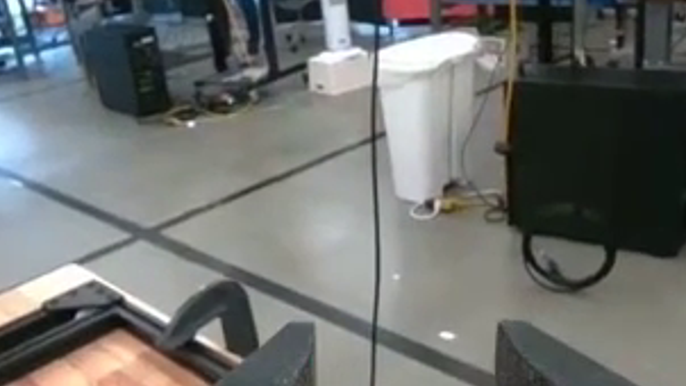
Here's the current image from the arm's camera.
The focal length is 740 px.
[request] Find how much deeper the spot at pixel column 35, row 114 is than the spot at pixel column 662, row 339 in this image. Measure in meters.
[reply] It's 3.02 meters farther away.
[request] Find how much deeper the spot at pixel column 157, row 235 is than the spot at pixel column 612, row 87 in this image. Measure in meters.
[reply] It's 0.74 meters farther away.
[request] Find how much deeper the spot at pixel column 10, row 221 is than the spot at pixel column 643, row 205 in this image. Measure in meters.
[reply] It's 0.96 meters farther away.
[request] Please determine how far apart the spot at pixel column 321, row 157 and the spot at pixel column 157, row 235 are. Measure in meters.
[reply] Around 0.99 meters, point to point.
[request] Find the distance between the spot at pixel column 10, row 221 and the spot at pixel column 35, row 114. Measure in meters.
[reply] approx 1.93 meters
